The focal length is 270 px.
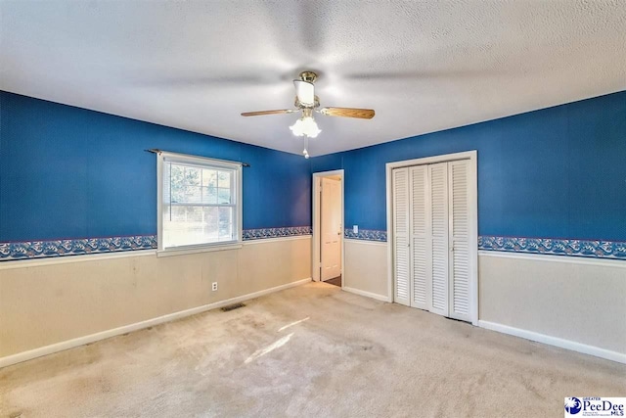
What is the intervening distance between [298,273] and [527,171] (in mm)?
3643

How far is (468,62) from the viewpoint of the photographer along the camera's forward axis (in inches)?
78.1

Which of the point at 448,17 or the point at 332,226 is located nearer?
the point at 448,17

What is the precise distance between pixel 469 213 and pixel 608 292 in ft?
4.47

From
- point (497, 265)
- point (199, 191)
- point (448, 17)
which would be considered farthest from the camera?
point (199, 191)

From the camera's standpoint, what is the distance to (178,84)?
7.58 feet

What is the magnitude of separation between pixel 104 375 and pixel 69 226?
58.0 inches

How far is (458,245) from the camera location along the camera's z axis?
11.4 feet

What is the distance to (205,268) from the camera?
3762 millimetres

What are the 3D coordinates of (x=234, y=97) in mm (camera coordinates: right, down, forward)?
(-732, -1037, 2549)

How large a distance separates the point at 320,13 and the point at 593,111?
2.84 metres

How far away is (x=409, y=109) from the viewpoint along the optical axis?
2.86m

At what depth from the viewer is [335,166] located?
4.85 m

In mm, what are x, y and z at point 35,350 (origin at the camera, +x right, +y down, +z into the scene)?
(-2580, 1320, 2551)

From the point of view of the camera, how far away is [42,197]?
8.54 feet

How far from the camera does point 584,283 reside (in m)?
2.63

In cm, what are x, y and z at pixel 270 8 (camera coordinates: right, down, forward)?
(-23, -107, 146)

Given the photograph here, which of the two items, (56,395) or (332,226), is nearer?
(56,395)

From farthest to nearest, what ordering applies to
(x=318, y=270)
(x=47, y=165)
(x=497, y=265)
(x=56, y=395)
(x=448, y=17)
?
1. (x=318, y=270)
2. (x=497, y=265)
3. (x=47, y=165)
4. (x=56, y=395)
5. (x=448, y=17)

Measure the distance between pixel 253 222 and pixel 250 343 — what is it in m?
1.94

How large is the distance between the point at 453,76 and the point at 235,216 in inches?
126

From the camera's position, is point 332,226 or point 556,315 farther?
point 332,226

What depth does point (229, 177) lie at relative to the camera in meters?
4.09
